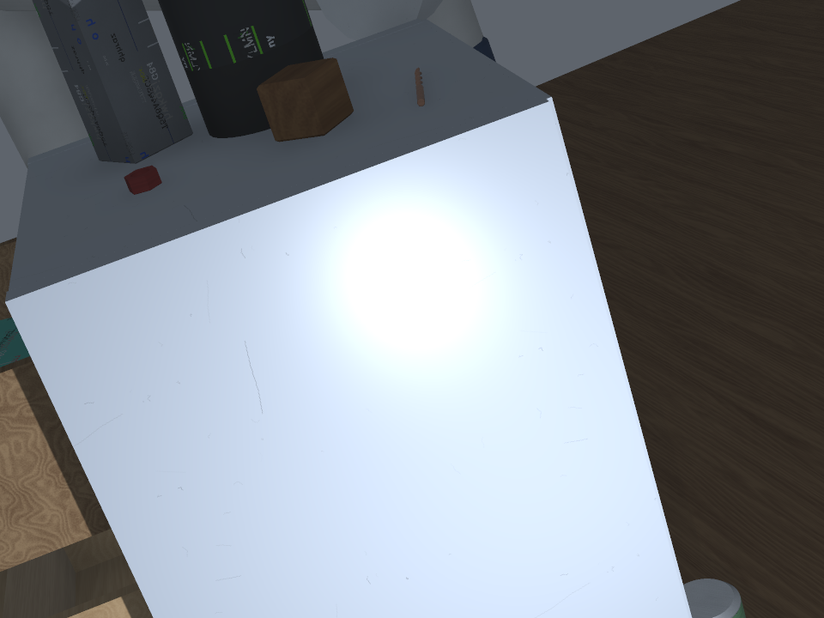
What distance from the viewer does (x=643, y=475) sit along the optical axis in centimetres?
71.0

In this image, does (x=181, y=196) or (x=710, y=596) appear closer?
(x=181, y=196)

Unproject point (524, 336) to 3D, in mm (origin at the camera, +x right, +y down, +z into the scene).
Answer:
(56, 13, 667)

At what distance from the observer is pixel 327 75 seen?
69.5cm

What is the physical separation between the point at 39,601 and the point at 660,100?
4589mm

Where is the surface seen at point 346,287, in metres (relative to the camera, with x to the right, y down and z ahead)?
(-0.031, -0.010, 0.637)

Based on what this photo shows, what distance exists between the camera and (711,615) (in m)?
0.927

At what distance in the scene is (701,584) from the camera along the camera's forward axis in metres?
0.960

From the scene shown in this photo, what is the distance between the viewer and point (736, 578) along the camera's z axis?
252.1cm

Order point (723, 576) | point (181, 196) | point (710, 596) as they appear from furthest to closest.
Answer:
point (723, 576) > point (710, 596) > point (181, 196)

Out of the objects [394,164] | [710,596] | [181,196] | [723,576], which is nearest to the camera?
[394,164]

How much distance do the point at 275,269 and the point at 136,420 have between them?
0.097 m

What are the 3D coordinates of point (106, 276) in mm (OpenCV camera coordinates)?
(-138, -15, 610)

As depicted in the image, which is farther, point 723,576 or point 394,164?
point 723,576

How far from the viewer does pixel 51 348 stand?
2.018 ft

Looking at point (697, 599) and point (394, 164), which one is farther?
point (697, 599)

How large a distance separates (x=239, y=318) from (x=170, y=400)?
51mm

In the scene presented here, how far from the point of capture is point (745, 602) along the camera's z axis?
2.454 meters

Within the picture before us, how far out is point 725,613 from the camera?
36.48 inches

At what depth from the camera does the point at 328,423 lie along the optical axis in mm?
659

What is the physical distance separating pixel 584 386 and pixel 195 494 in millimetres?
201

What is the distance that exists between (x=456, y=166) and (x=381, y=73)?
166 mm

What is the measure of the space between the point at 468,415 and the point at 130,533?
0.573 feet
